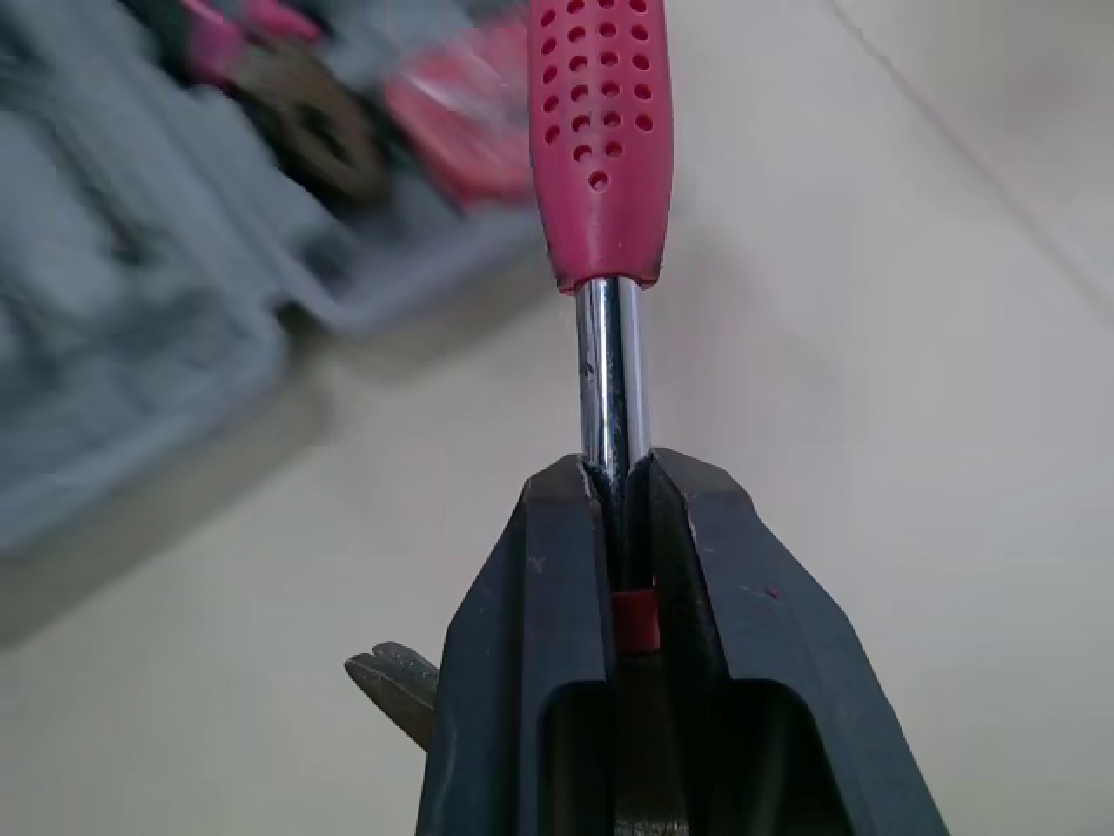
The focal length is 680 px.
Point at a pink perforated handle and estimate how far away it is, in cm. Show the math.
Position in the image: (601, 108)
Opposite edges: (531, 146), (671, 146)
Size in pixels = 671 - 531 = 140 px
Physical size ~ 2.2 cm
Distance = focal length * physical size / size in pixels = 680 * 2.2 / 140 = 10.7 cm
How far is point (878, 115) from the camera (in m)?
0.251
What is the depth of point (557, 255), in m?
0.104
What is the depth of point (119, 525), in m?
0.164
